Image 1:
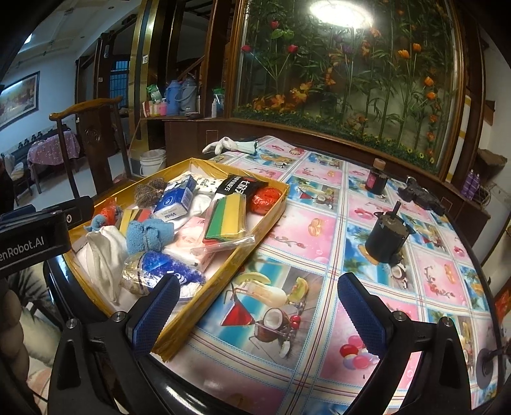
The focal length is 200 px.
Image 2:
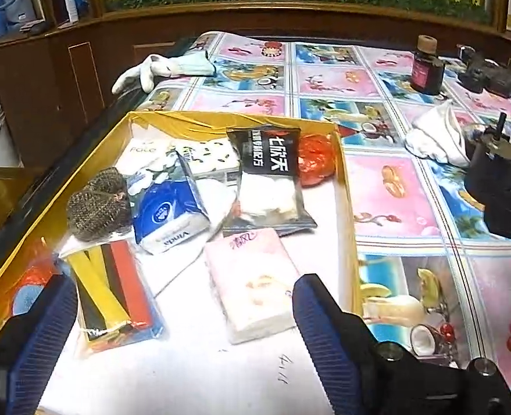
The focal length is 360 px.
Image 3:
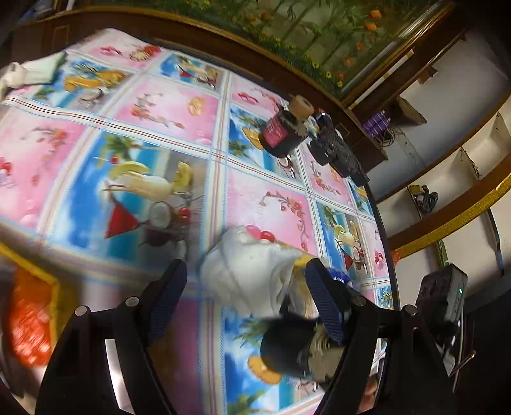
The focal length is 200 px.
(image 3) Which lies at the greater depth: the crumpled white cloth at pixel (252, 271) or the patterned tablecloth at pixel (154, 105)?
the patterned tablecloth

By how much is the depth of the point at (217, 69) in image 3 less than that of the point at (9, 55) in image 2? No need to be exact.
895 millimetres

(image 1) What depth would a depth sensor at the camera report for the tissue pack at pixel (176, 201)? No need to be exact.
257 millimetres

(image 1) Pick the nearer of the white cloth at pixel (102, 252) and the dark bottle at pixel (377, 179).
the white cloth

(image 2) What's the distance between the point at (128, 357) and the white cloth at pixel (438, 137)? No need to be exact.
379 millimetres

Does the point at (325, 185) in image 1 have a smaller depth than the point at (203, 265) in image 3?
no

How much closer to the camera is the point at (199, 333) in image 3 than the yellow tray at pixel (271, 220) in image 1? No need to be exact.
153 millimetres

